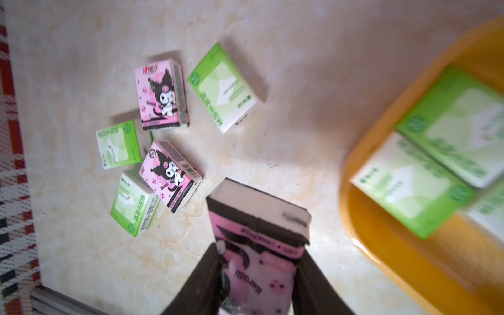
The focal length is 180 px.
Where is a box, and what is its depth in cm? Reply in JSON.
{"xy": [160, 79], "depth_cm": 20.7}
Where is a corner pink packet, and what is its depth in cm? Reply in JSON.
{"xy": [168, 174], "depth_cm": 21.8}
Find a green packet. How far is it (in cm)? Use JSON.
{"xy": [403, 179], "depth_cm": 14.1}
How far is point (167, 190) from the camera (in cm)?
22.2
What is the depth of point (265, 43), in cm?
19.4
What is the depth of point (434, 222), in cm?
13.9
